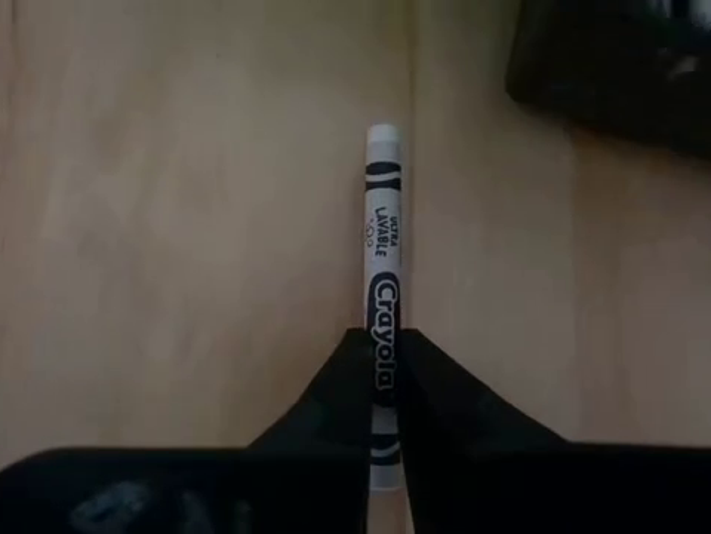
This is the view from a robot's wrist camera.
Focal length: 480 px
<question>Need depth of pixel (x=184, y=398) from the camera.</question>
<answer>11.2 centimeters</answer>
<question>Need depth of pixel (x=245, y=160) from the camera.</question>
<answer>12.5 centimeters</answer>
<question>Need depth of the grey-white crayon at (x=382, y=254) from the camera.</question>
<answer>10.8 centimeters</answer>
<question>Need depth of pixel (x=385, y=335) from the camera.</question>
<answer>10.2 centimeters</answer>
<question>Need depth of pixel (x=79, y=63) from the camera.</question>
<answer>12.2 centimeters</answer>
